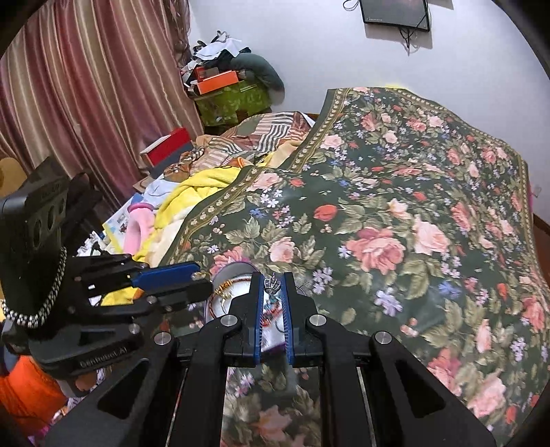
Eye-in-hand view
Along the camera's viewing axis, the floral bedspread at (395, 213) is 22.4 centimetres out.
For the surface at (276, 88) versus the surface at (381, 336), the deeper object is the surface at (276, 88).
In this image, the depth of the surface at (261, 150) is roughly 91.4 centimetres.
